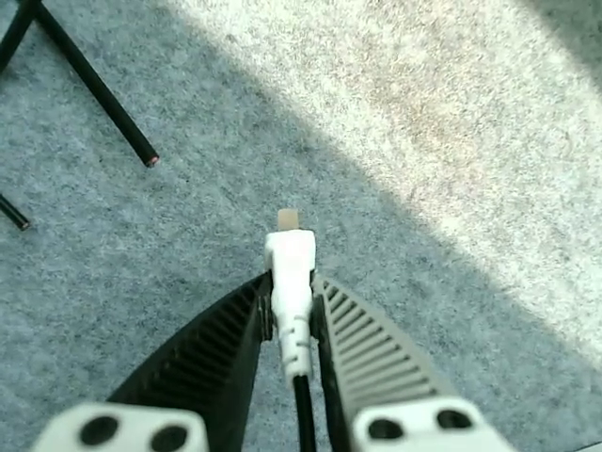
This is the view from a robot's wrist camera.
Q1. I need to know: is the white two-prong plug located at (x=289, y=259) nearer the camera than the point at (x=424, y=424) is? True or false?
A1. false

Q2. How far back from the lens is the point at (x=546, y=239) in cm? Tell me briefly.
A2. Roughly 19.6 cm from the viewpoint.

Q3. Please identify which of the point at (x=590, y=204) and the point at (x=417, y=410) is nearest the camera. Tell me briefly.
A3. The nearer one is the point at (x=417, y=410).

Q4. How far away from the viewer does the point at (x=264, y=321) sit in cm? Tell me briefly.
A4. I'd say 12.0 cm.

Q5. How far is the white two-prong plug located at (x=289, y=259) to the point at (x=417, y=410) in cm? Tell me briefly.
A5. About 5.9 cm, straight-line.

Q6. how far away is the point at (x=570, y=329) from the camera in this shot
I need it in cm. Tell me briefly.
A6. I'd estimate 21.4 cm.

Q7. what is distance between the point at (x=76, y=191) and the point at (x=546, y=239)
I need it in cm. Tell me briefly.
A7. It's about 20.3 cm.

